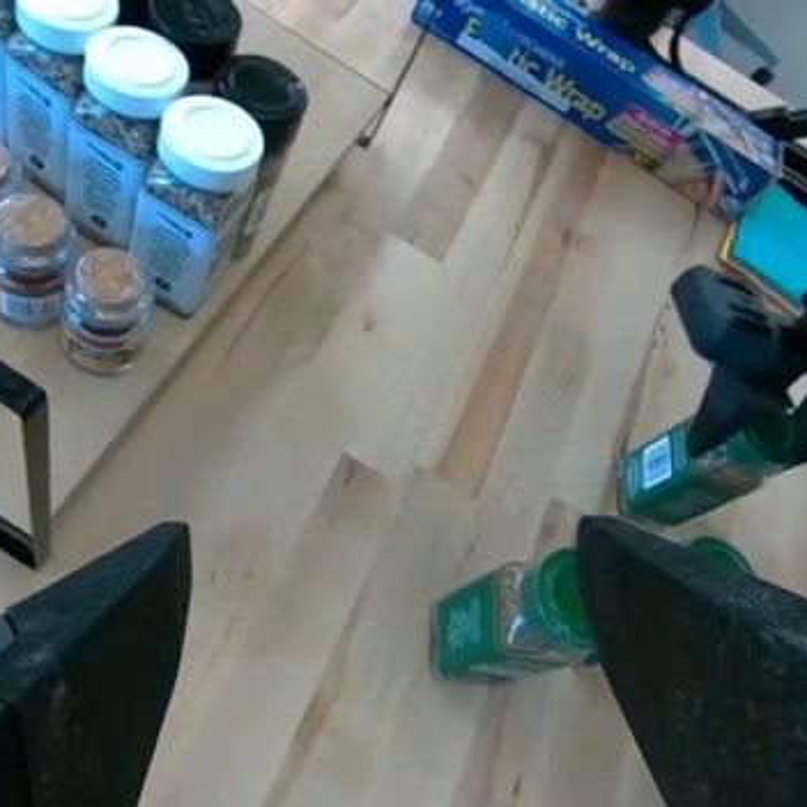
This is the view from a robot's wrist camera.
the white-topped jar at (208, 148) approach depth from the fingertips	9.4 inches.
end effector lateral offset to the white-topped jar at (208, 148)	Left: 2.1 inches.
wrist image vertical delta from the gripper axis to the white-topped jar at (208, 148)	Up: 2.2 inches.
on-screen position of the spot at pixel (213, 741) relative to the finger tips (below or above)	Below.
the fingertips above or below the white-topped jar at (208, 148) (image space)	Below.
